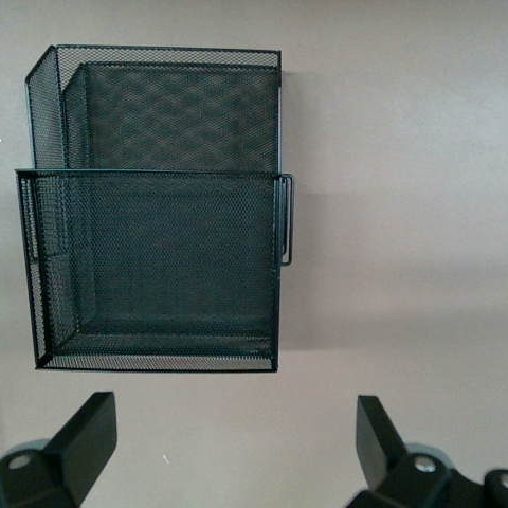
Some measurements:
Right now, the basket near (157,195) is 41 cm from the gripper tips.
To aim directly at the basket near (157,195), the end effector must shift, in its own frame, up.
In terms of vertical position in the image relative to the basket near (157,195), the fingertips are further down.
